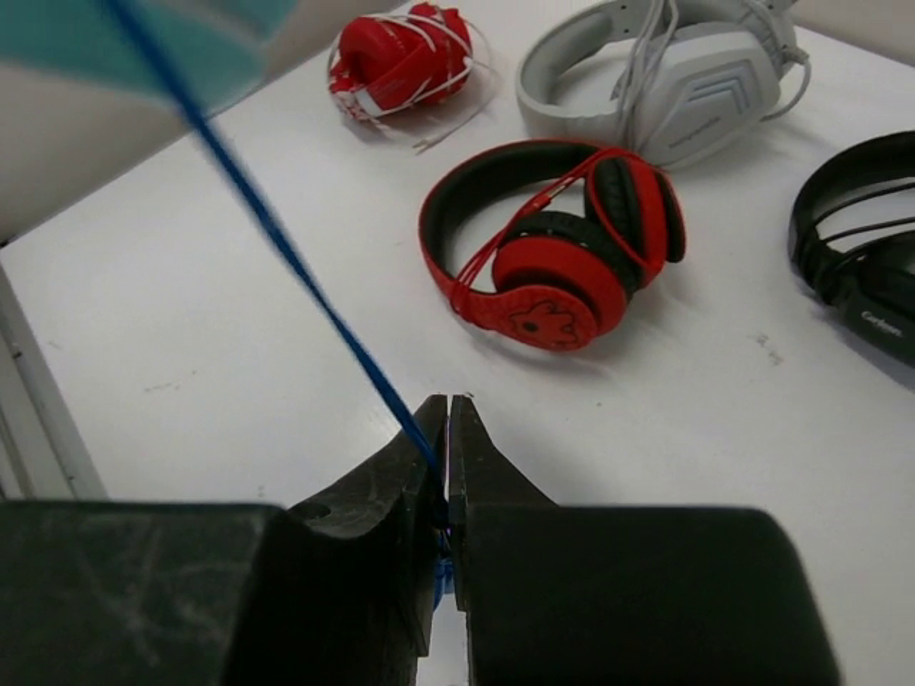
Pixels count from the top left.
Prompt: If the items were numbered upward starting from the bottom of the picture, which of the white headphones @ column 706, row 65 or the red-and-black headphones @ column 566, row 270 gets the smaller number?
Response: the red-and-black headphones

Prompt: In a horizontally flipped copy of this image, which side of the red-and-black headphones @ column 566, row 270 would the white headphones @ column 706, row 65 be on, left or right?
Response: left

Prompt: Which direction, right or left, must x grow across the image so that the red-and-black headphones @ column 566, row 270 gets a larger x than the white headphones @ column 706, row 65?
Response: left

